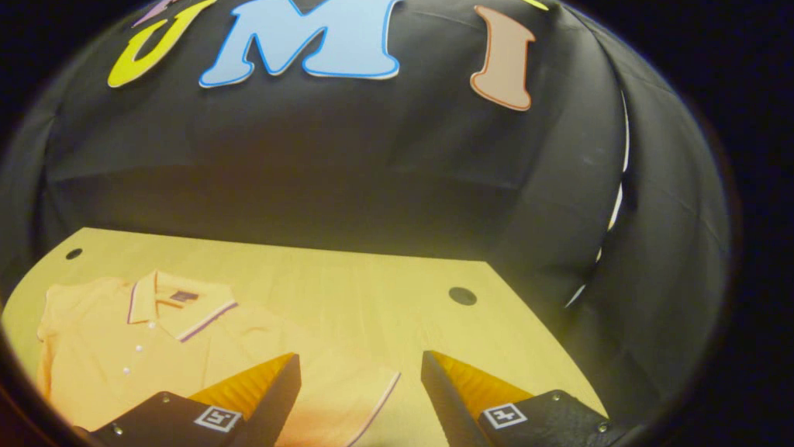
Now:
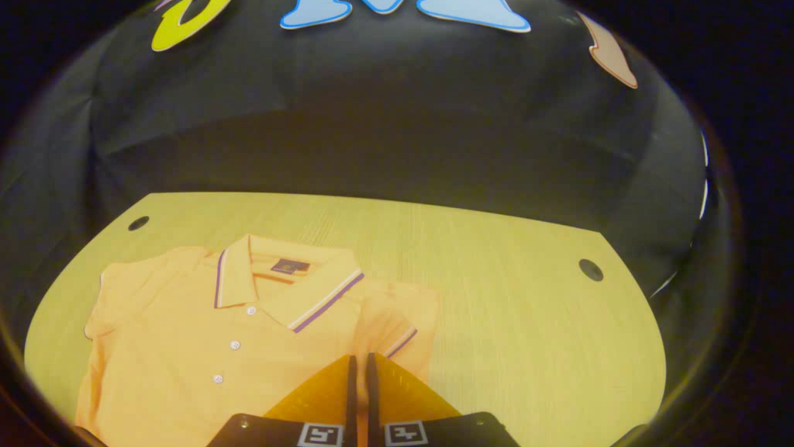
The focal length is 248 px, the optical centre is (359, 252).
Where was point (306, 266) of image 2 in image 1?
[196, 296]
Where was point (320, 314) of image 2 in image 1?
[199, 331]
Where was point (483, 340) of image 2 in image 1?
[327, 355]
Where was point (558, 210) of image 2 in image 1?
[433, 245]
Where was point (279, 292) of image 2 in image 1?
[172, 313]
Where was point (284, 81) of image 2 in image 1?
[195, 140]
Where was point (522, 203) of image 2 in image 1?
[393, 242]
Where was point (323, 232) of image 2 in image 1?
[213, 270]
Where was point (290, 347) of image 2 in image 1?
[176, 353]
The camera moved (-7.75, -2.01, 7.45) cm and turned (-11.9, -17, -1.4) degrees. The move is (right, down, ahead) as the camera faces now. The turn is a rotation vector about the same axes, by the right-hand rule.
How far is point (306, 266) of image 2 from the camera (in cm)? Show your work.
Same point in image 1: (196, 296)
Lens distortion: too large to triangulate
Depth by eye ≈ 27.6 cm
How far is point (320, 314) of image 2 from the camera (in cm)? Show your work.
Same point in image 1: (199, 331)
Lens distortion: too large to triangulate
Depth by eye ≈ 22.9 cm
